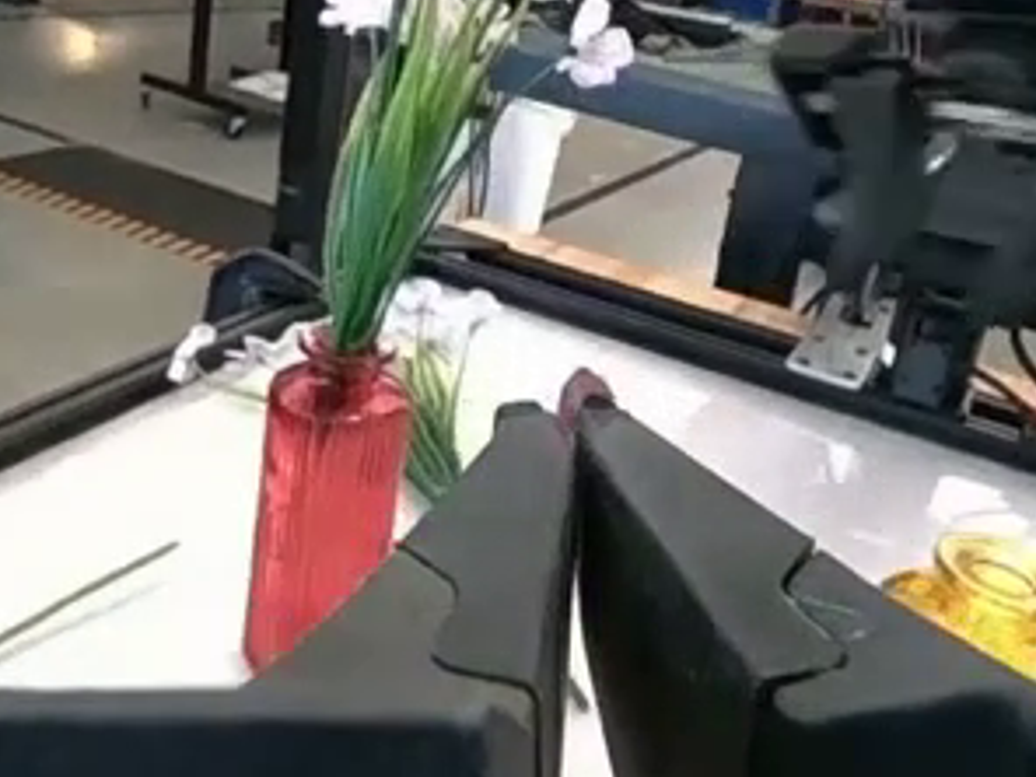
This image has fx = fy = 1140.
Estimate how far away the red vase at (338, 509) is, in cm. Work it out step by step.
True size: about 4.7 cm
Edges: (260, 501), (392, 516)
Apparent size = sqrt((392 - 260)^2 + (516 - 501)^2) = 133 px
Depth = focal length * true size / apparent size = 1140 * 4.7 / 133 = 40.3 cm
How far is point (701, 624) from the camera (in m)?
0.066
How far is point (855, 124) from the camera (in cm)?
41.9
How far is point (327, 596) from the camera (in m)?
0.405
